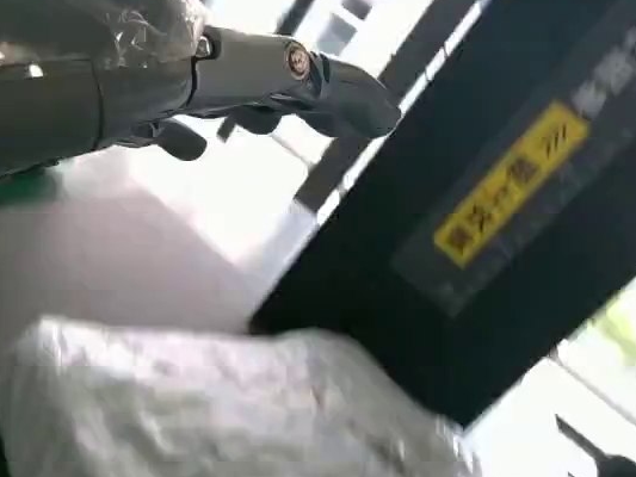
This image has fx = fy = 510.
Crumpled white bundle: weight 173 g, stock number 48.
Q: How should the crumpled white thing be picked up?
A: Grip it gently but securely, since its loose surface may slip or tear.
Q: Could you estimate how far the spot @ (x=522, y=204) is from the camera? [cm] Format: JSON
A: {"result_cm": 28.0}
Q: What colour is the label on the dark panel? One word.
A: Yellow
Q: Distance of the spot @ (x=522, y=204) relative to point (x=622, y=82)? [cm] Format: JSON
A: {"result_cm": 7.0}
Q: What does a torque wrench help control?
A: How tightly a fastener is turned
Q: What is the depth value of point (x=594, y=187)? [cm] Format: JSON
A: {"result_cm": 26.8}
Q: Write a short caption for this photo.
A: A grey robotic hand reaches over a crumpled, plastic-like bundle near a dark panel with a sign.
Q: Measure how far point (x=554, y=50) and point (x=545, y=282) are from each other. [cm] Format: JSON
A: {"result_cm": 11.6}
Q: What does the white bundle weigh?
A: 173 g
